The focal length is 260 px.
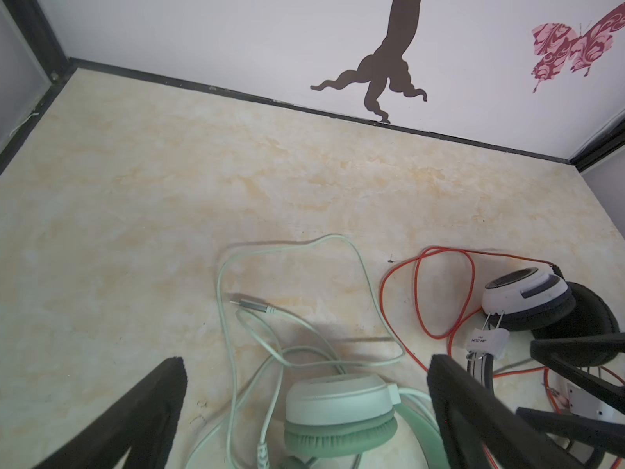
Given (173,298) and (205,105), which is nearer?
(173,298)

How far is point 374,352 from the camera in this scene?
0.341 m

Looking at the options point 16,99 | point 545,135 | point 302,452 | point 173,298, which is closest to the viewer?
point 302,452

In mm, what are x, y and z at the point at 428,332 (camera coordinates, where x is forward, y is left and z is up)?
(372, -159, -125)

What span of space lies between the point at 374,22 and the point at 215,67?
0.295 metres

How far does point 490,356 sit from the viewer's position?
0.324 meters

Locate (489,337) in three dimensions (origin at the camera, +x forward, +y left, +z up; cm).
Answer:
(33.4, -21.6, -11.8)

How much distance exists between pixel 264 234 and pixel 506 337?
0.327m

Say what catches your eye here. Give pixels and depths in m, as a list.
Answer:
- tabletop (169, 203): 0.359 m

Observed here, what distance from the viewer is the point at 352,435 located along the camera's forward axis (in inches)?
8.31

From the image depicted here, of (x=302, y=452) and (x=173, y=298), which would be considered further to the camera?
(x=173, y=298)

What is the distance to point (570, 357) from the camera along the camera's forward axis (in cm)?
24.7

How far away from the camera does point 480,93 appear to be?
0.562 meters

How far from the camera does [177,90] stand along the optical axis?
0.457m

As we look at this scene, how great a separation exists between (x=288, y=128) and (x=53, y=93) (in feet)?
1.248

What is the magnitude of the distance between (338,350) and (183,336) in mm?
182

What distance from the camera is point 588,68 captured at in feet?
1.746

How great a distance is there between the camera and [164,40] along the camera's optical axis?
436mm
